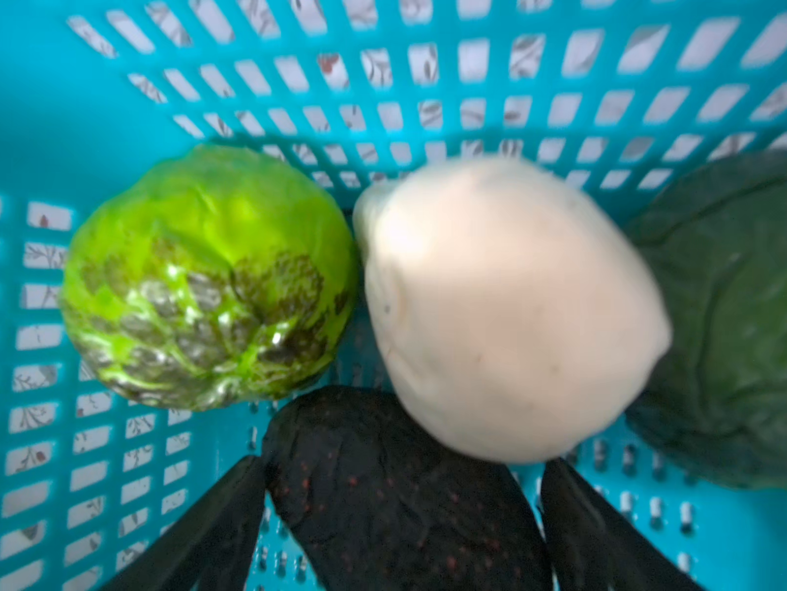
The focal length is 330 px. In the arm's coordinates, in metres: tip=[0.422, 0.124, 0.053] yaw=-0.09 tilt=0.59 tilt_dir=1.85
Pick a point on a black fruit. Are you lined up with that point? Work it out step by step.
Black fruit: at (395, 501)
Where the gripper would land: (399, 475)
Error right in the picture ~ 0.004 m
Error up in the picture ~ 0.003 m
Picture right, in the arm's axes = (cos(yaw), sin(yaw)) = (cos(-0.09), sin(-0.09)) = (0.996, -0.090)
Picture up, in the arm's axes = (-sin(yaw), cos(yaw)) = (0.090, 0.996)
Move = error right * picture right + error up * picture up = 0.004 * (0.996, -0.090) + 0.003 * (0.090, 0.996) = (0.004, 0.003) m
Target = tip + move = (0.422, 0.124) + (0.004, 0.003) = (0.426, 0.127) m
Distance to move = sqrt(0.004**2 + 0.003**2) = 0.005 m
Lined up (within 0.02 m)? 0.005 < 0.02, so yes
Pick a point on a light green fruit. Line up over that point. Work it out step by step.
Light green fruit: at (205, 276)
Where the gripper would land: (399, 475)
Error right in the picture ~ -0.038 m
Error up in the picture ~ 0.052 m
Picture right, in the arm's axes = (cos(yaw), sin(yaw)) = (cos(-0.09), sin(-0.09)) = (0.996, -0.090)
Picture up, in the arm's axes = (-sin(yaw), cos(yaw)) = (0.090, 0.996)
Move = error right * picture right + error up * picture up = -0.038 * (0.996, -0.090) + 0.052 * (0.090, 0.996) = (-0.033, 0.055) m
Target = tip + move = (0.422, 0.124) + (-0.033, 0.055) = (0.389, 0.179) m
Distance to move = sqrt((-0.033)**2 + 0.055**2) = 0.064 m
Lined up to begin with (within 0.02 m)? 0.064 >= 0.02, so no
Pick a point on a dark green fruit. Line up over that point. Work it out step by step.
Dark green fruit: at (772, 316)
Where the gripper would land: (399, 475)
Error right in the picture ~ 0.081 m
Error up in the picture ~ 0.042 m
Picture right, in the arm's axes = (cos(yaw), sin(yaw)) = (cos(-0.09), sin(-0.09)) = (0.996, -0.090)
Picture up, in the arm's axes = (-sin(yaw), cos(yaw)) = (0.090, 0.996)
Move = error right * picture right + error up * picture up = 0.081 * (0.996, -0.090) + 0.042 * (0.090, 0.996) = (0.084, 0.035) m
Target = tip + move = (0.422, 0.124) + (0.084, 0.035) = (0.506, 0.159) m
Distance to move = sqrt(0.084**2 + 0.035**2) = 0.091 m
Lined up to begin with (within 0.02 m)? 0.091 >= 0.02, so no
